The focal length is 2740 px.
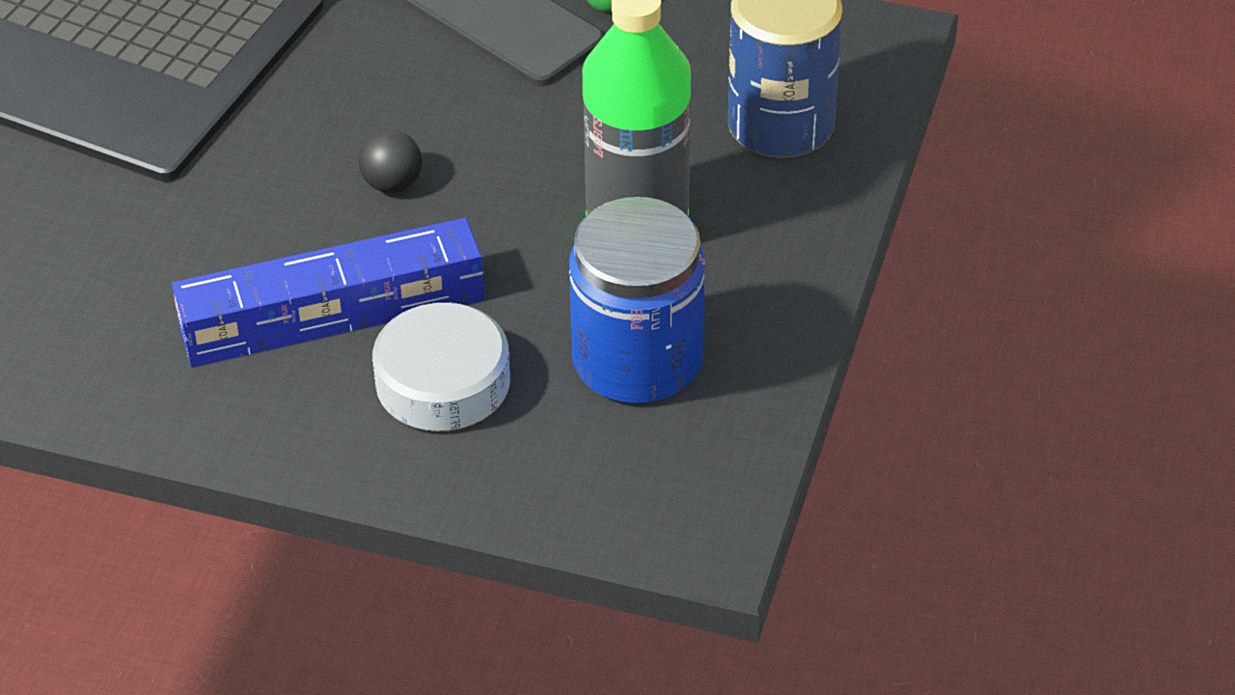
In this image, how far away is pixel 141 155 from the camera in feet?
6.129

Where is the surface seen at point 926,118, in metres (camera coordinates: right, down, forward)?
(0.217, -0.161, 1.923)

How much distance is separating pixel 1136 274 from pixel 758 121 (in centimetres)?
136.2

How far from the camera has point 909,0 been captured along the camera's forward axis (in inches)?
135.94

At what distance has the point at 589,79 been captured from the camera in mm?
1730

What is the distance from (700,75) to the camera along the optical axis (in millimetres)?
1937

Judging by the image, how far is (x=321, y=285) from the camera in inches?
68.50

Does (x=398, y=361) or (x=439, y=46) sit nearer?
(x=398, y=361)

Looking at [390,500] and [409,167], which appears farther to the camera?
[409,167]

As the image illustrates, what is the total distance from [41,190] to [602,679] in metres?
1.052

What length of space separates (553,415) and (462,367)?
0.218 feet

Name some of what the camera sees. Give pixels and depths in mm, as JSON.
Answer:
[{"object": "can", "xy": [441, 367], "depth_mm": 1701}, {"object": "box", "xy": [327, 291], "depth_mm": 1738}]

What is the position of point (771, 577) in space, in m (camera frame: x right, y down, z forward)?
(0.092, 0.137, 1.633)

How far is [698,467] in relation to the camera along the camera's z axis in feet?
5.543

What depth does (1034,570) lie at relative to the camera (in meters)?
2.831

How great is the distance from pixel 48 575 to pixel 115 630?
0.347 feet

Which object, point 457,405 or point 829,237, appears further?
point 829,237

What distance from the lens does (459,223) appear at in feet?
5.830
